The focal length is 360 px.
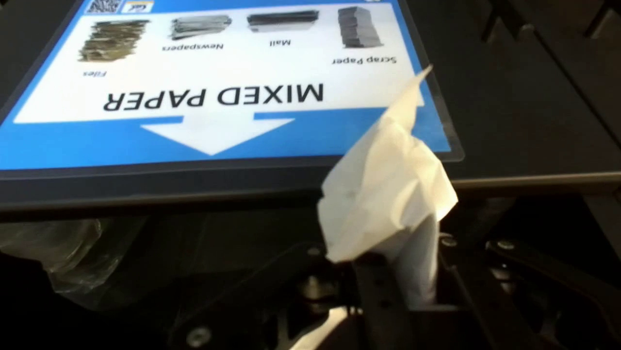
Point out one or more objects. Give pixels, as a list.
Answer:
- crumpled paper (383, 194)

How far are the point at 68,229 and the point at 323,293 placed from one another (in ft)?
0.901

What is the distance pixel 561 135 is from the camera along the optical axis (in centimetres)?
21.4

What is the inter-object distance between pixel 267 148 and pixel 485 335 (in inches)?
6.24

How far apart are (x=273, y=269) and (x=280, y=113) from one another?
138mm

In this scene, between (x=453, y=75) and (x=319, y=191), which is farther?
(x=453, y=75)

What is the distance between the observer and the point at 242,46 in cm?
27.3

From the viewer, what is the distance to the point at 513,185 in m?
0.201

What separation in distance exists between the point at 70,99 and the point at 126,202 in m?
0.100

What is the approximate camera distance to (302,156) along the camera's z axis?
0.209 m

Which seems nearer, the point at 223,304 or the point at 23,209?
the point at 223,304

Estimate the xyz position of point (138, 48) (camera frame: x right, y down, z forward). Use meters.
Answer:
(-0.134, -0.100, 0.276)

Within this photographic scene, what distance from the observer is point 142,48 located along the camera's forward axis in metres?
0.275

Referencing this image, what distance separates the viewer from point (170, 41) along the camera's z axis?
0.918 feet

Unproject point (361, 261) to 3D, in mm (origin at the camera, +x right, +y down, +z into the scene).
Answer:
(17, 28, 118)

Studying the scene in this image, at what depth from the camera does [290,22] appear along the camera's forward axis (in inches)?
11.49

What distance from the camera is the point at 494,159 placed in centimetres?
20.5

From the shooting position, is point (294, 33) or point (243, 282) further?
point (294, 33)
